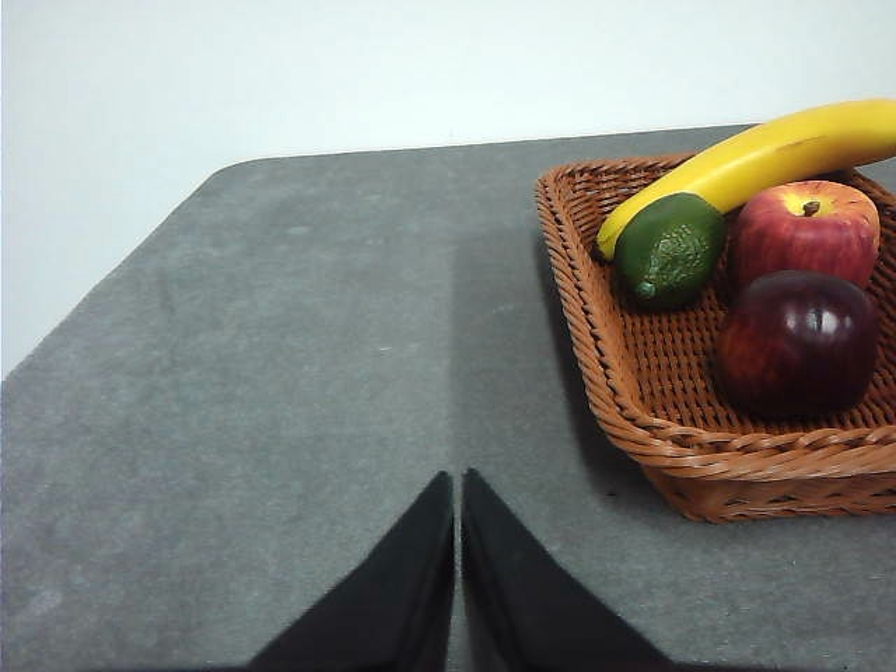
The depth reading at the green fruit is 33.9 centimeters.
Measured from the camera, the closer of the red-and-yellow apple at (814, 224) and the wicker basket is the wicker basket.
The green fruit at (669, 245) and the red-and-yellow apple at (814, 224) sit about 6.7 centimeters from each other.
